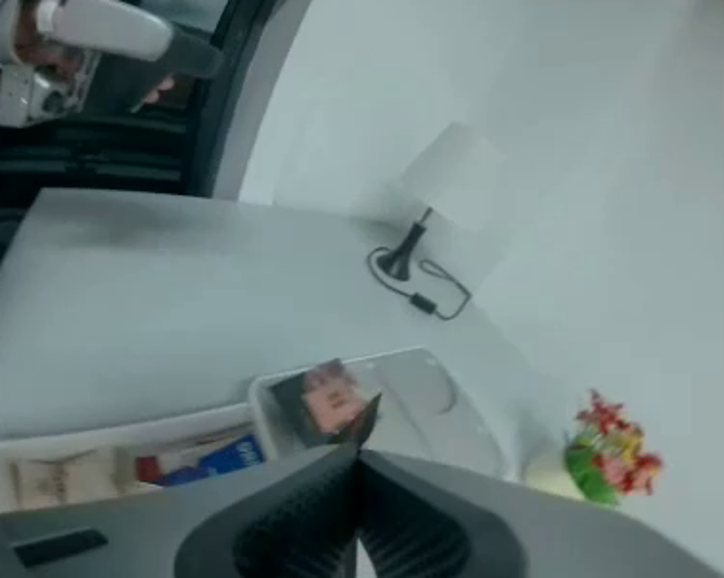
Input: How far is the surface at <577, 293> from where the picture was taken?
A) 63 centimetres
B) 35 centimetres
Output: A)
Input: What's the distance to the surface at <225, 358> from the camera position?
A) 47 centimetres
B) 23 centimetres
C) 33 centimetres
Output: C)
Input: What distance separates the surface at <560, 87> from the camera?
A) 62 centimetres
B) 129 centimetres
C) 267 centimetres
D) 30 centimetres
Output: A)
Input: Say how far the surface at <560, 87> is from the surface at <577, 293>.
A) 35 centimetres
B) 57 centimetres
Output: B)
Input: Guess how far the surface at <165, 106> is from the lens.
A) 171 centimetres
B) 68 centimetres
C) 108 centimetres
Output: C)
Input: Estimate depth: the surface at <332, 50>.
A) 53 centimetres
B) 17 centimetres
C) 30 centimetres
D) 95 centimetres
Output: A)
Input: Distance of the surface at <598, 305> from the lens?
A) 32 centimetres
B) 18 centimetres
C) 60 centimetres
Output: C)
